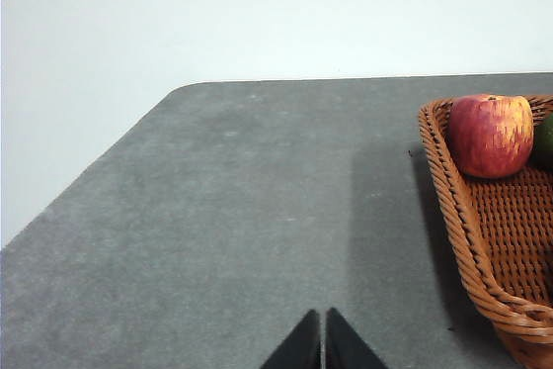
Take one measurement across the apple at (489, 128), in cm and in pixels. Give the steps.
Actual size: about 6.9 cm
Opposite edges: (489, 94), (489, 178)
Size in pixels = 178 - 94 = 84 px
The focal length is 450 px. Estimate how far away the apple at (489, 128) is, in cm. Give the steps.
Distance = focal length * actual size / size in pixels = 450 * 6.9 / 84 = 37.0 cm
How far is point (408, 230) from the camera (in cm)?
35.6
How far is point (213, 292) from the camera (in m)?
0.305
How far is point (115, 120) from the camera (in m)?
0.751
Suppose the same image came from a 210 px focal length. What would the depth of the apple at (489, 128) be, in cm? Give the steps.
Distance = focal length * actual size / size in pixels = 210 * 6.9 / 84 = 17.2 cm
